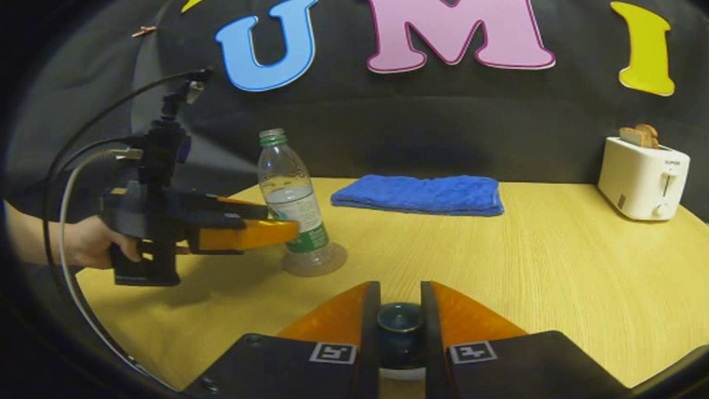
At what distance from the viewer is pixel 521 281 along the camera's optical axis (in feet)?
0.881

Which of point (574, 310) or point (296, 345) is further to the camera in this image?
point (574, 310)

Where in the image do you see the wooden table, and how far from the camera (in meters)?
[573, 281], 0.235 meters

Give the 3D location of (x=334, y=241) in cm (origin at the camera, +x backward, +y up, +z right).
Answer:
(-44.3, -8.1, -3.5)

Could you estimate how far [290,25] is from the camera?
0.510 m

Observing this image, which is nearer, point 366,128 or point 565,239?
point 565,239

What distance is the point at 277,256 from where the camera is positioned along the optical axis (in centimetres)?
41.4

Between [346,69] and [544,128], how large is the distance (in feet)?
1.527

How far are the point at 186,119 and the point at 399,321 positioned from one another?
102.0 centimetres

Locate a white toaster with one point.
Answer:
(642,177)

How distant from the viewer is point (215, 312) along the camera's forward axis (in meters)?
0.289

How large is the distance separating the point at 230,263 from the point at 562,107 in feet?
2.357

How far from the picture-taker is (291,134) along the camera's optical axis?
0.687 metres

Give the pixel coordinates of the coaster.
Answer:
[313, 259]

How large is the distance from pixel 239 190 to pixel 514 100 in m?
0.837

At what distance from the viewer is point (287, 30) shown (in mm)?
519

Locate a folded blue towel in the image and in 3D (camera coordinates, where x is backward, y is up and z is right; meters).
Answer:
(420, 193), at (-0.535, 0.013, 0.135)

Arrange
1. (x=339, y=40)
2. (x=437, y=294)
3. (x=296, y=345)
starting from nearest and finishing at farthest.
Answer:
(x=296, y=345) < (x=437, y=294) < (x=339, y=40)

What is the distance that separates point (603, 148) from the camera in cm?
39.6

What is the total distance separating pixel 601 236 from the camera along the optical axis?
290 mm

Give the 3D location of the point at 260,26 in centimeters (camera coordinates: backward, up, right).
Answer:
(-53.4, 50.7, -27.7)
